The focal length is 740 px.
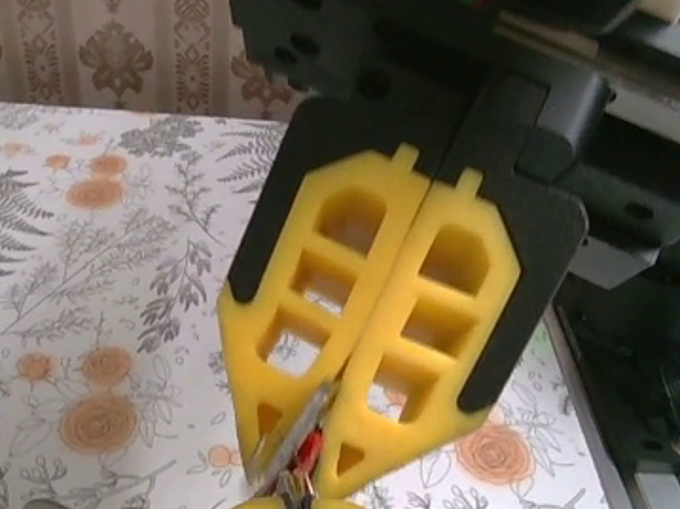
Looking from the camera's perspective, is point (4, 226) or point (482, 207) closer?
point (482, 207)

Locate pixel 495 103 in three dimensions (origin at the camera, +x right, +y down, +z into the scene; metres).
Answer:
(0.025, -0.024, 0.122)

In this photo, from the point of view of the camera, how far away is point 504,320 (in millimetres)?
122

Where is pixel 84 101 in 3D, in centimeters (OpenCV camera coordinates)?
(-24.6, -14.8, 69.4)

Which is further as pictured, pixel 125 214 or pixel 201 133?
pixel 201 133

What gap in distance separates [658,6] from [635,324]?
32.1 centimetres

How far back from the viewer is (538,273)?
121mm

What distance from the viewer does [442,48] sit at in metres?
0.12

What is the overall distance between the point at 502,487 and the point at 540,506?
0.02 meters

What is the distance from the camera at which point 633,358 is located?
429 millimetres

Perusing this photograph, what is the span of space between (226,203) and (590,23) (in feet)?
1.43

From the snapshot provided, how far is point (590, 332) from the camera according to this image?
44.1 centimetres

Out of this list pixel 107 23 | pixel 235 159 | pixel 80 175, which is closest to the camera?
pixel 80 175

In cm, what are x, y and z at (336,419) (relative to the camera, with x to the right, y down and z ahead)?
(-0.1, 2.8, 12.4)

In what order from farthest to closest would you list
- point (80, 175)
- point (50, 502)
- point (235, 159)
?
1. point (235, 159)
2. point (80, 175)
3. point (50, 502)

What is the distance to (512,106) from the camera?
121mm

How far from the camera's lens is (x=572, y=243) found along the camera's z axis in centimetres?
12.1

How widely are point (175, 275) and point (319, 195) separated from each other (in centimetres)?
35.8

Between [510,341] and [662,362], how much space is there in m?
0.34

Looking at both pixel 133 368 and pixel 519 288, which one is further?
pixel 133 368

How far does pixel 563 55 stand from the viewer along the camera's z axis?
130mm

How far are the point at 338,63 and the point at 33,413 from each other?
0.973 ft

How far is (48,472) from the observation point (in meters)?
0.34
